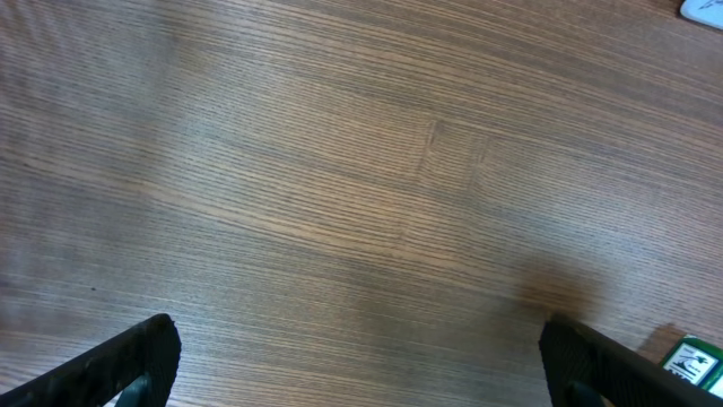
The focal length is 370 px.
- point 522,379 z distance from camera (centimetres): 26.4
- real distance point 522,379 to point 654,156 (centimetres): 18.4
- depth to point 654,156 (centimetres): 25.4
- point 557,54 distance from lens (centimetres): 23.9
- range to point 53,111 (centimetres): 21.3
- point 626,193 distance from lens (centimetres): 25.5
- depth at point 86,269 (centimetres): 22.5
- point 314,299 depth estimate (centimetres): 24.2
